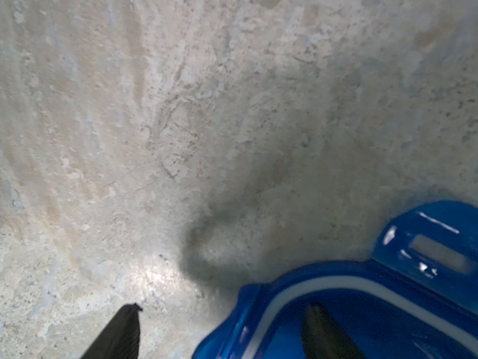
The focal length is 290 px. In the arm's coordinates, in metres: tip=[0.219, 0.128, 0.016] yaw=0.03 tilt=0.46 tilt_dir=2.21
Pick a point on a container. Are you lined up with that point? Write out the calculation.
Container: at (410, 301)
Going straight down, the gripper lands at: (228, 292)
Error right in the image ≈ 0.058 m
Error up in the image ≈ 0.009 m, after correcting for the viewing angle (in raw pixels, the point is below the landing spot)
Image right, in the arm's axes = (cos(yaw), sin(yaw)) = (cos(0.03), sin(0.03)) = (1.000, 0.030)
Image up, in the arm's axes = (-sin(yaw), cos(yaw)) = (-0.030, 1.000)
Move = error right × image right + error up × image up = 0.058 × (1.000, 0.030) + 0.009 × (-0.030, 1.000) = (0.058, 0.011) m
Goal = tip + move = (0.219, 0.128) + (0.058, 0.011) = (0.277, 0.139) m
Length of the move = √(0.058² + 0.011²) = 0.059 m
Lined up (within 0.02 m)? 0.059 ≥ 0.02, so no
